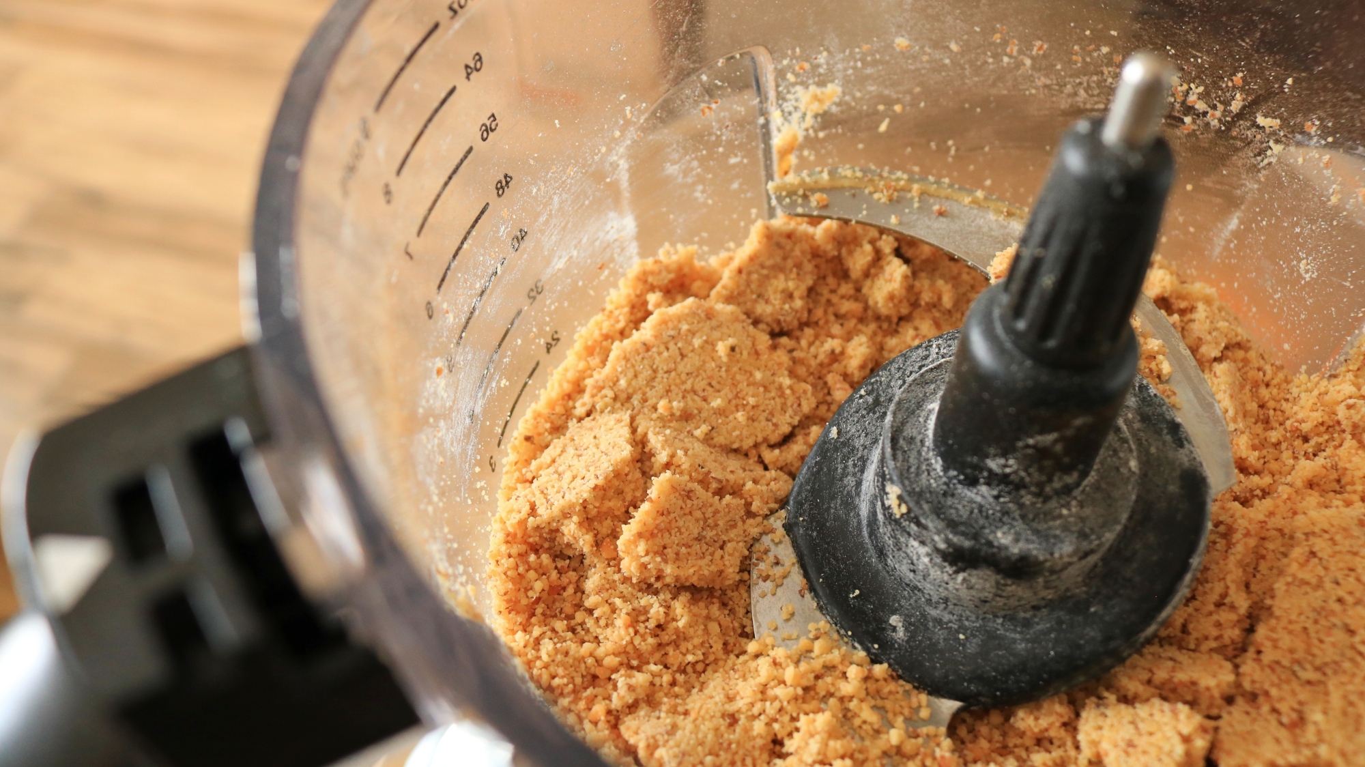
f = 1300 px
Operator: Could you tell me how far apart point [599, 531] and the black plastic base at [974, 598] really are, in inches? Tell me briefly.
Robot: About 2.8 inches apart.
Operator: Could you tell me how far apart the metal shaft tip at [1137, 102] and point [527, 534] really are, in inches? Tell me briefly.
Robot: About 5.4 inches apart.
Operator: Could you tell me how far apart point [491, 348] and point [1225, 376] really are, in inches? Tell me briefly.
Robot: About 5.7 inches apart.
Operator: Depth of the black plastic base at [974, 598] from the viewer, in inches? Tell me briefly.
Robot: That's 8.8 inches.
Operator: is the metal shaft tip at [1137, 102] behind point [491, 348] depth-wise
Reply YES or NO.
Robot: NO
